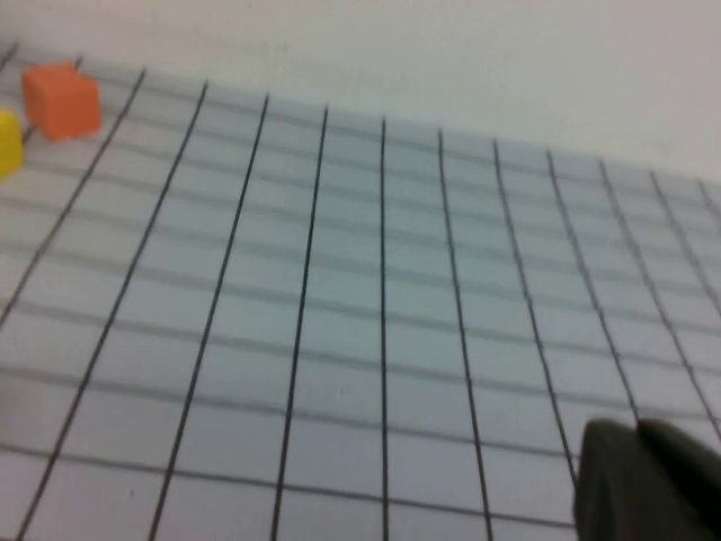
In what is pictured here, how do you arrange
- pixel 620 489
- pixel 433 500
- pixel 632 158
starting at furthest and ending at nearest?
pixel 632 158
pixel 433 500
pixel 620 489

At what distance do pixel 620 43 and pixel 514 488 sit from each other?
37.2 cm

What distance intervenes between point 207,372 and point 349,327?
90 millimetres

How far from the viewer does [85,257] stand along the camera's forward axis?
1.286ft

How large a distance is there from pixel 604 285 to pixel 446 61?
216 mm

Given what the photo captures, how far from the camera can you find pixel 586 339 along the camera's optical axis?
1.467 ft

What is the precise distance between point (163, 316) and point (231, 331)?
3.7 centimetres

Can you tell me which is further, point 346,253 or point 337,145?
point 337,145

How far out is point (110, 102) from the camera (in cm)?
51.2

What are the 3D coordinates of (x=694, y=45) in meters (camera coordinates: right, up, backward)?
(0.265, 0.189, -0.543)

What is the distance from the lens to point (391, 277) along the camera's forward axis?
0.444 metres

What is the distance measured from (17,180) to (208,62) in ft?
0.630

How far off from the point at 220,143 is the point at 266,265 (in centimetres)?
13.3

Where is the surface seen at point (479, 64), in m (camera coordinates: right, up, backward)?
(0.097, 0.177, -0.552)

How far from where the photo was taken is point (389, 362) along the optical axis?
39.1 centimetres

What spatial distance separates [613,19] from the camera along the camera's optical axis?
1.733 feet

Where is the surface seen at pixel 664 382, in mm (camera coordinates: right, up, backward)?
(193, -61, -435)

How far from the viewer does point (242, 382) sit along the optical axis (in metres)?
0.355

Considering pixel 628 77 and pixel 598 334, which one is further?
pixel 628 77

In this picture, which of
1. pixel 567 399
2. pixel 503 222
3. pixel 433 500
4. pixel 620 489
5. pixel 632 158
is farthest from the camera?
pixel 632 158

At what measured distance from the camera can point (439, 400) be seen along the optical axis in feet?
1.245

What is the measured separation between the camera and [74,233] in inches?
15.89

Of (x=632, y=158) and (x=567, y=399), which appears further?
(x=632, y=158)
